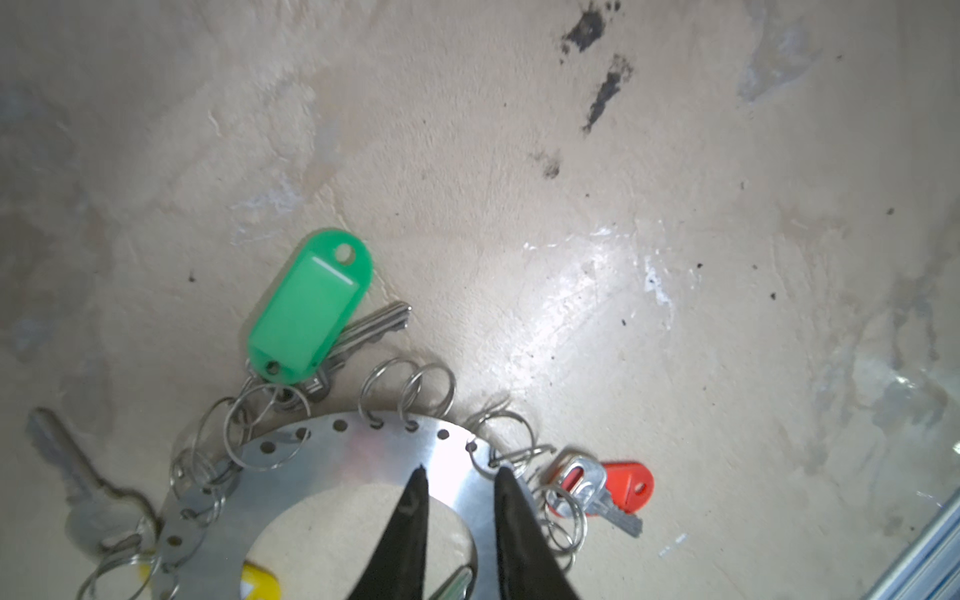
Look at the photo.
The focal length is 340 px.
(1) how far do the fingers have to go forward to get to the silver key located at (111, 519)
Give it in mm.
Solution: About 7 mm.
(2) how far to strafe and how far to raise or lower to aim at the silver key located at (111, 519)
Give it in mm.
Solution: Left 114 mm, down 26 mm.
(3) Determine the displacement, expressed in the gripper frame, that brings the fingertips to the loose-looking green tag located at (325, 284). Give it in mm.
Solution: Left 40 mm, up 43 mm, forward 32 mm.
